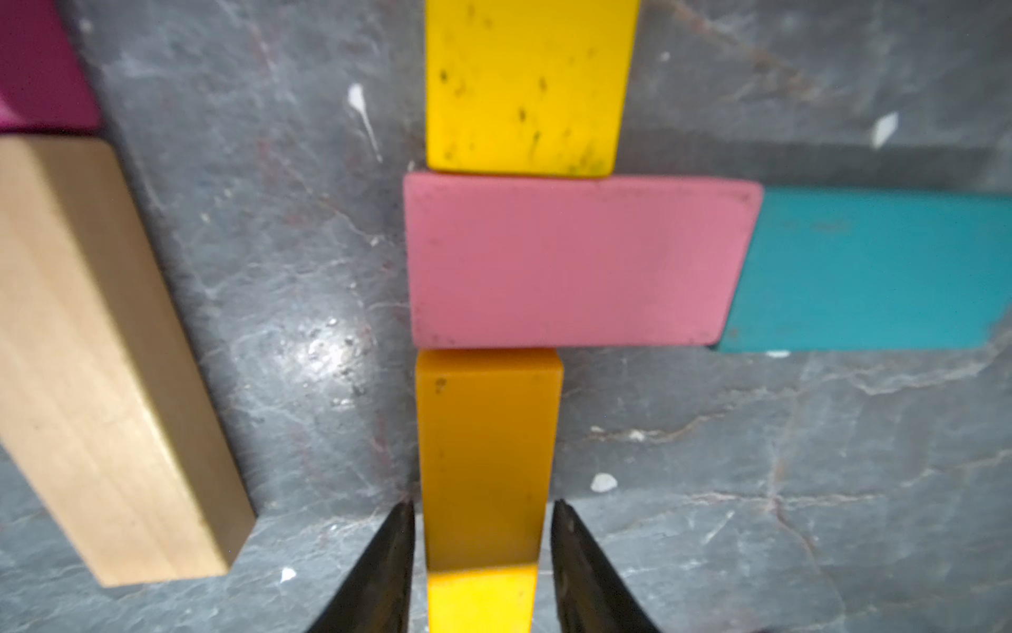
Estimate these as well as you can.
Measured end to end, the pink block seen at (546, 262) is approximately 61 millimetres.
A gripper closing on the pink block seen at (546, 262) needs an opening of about 28 millimetres.
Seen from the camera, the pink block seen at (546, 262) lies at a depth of 62 millimetres.
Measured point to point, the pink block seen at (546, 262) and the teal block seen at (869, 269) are 63 millimetres apart.
